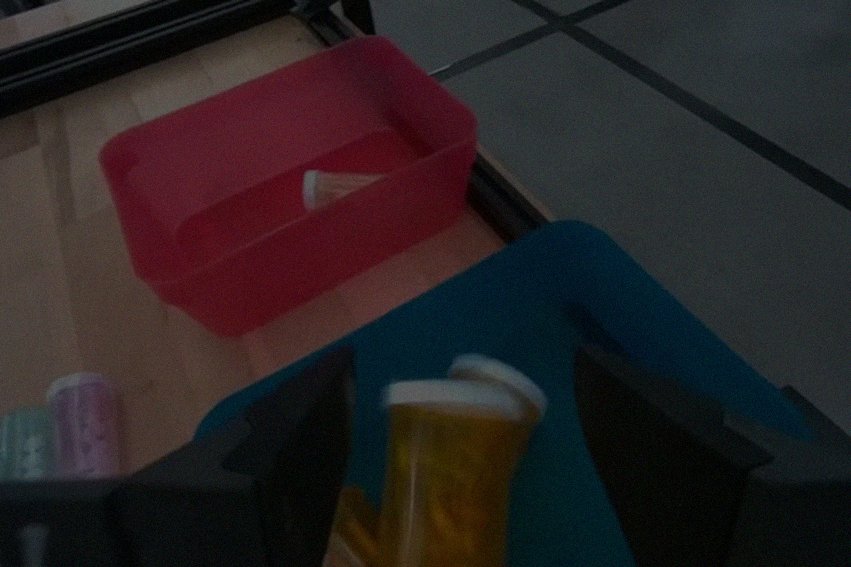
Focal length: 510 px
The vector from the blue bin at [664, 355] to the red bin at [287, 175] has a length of 26.5 centimetres.
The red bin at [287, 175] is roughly 18.4 centimetres across.
